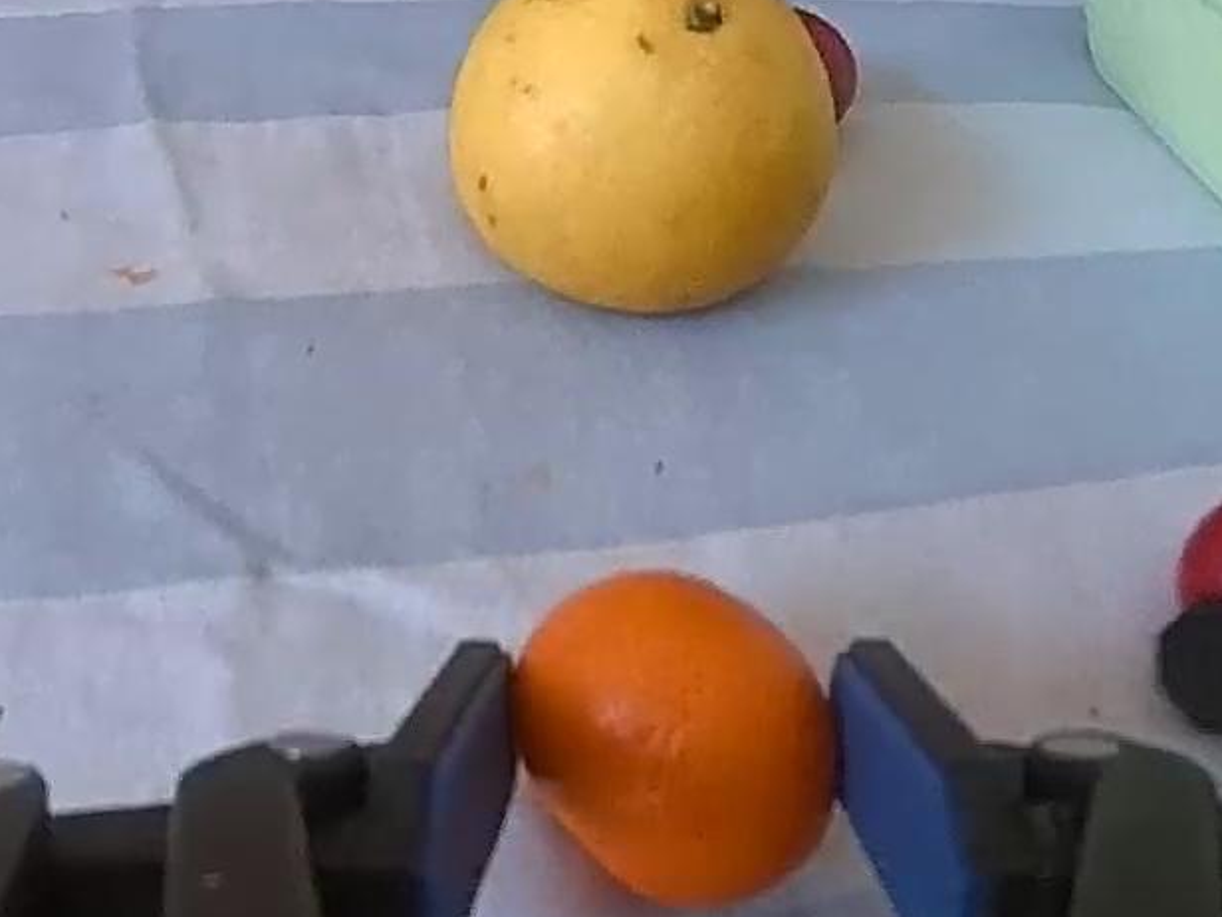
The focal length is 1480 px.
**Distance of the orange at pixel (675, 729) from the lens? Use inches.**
approx. 5.5 in

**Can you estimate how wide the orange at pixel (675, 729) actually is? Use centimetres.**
approx. 3.7 cm

